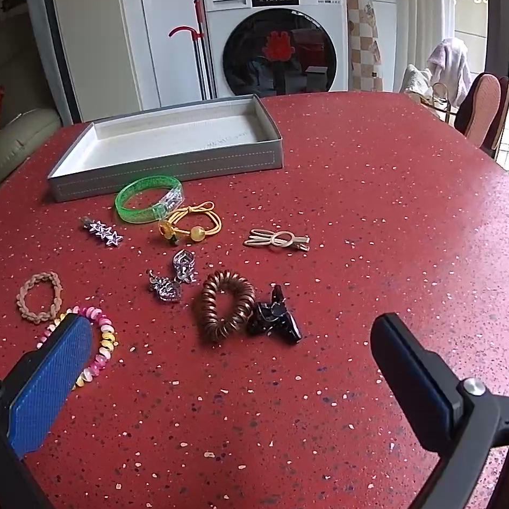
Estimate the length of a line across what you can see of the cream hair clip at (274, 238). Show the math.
Real span ≈ 5.4 cm
Edge pixels: (247, 237), (308, 241)
Span in the image = √((308 - 247)² + (241 - 237)²) = 61 px
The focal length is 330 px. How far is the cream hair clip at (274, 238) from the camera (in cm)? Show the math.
Distance = focal length · real span / span in the image = 330 · 5.4 / 61 = 29.2 cm
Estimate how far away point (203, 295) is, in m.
0.226
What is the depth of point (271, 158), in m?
0.376
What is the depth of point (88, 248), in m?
0.306
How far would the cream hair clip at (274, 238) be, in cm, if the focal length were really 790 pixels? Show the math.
Distance = focal length · real span / span in the image = 790 · 5.4 / 61 = 69.9 cm
